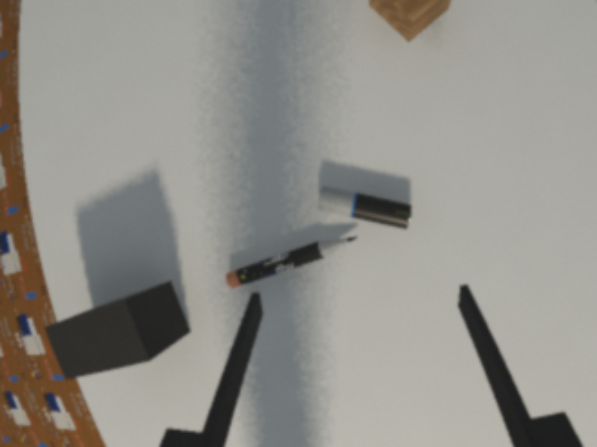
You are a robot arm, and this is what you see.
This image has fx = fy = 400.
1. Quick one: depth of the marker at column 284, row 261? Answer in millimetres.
294
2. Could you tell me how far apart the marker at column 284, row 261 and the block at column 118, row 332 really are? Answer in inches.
5.3
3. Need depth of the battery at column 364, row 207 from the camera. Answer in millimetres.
274
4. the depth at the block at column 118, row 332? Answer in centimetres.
26.7
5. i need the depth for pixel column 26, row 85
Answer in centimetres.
35.6
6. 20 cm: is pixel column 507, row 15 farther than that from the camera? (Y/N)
Y
